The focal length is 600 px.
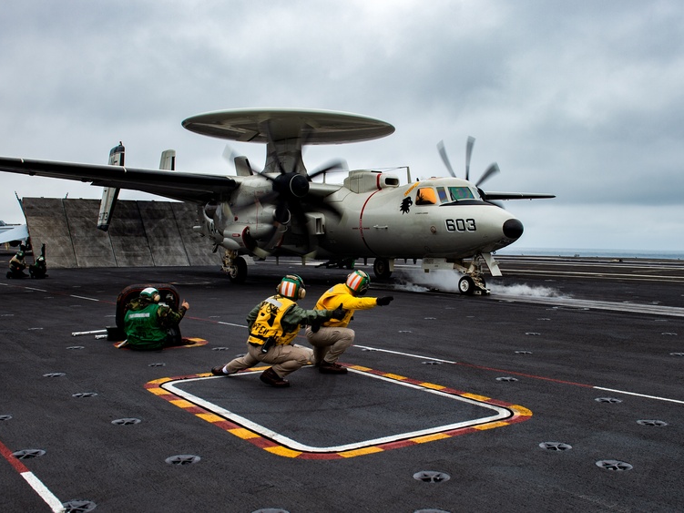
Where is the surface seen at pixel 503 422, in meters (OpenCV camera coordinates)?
(1.72, 1.78, 6.44)

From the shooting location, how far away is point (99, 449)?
5.48 meters

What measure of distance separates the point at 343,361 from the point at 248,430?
3.89 m

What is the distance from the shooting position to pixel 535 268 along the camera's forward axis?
43.9 m

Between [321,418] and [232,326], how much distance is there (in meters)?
7.47

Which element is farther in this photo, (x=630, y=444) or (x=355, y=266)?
(x=355, y=266)

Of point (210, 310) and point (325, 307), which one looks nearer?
point (325, 307)

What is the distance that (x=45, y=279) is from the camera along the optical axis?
93.1 feet

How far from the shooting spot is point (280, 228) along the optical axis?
24.5 meters

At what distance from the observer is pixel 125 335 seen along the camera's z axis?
452 inches

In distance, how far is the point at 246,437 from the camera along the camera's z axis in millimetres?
5843

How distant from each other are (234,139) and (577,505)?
28215 mm

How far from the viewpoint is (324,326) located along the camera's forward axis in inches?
346

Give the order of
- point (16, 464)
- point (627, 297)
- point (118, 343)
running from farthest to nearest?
1. point (627, 297)
2. point (118, 343)
3. point (16, 464)

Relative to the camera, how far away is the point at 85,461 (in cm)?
518

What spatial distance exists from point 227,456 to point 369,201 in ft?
63.3

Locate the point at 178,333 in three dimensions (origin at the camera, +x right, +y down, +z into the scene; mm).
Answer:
(-3037, 1440, 11069)

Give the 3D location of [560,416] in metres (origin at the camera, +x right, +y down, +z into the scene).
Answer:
(2.43, 1.78, 6.70)

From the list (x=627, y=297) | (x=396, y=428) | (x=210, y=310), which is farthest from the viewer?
(x=627, y=297)

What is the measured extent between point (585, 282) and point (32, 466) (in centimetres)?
2800

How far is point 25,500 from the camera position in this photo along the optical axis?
438cm

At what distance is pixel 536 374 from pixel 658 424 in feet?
8.13
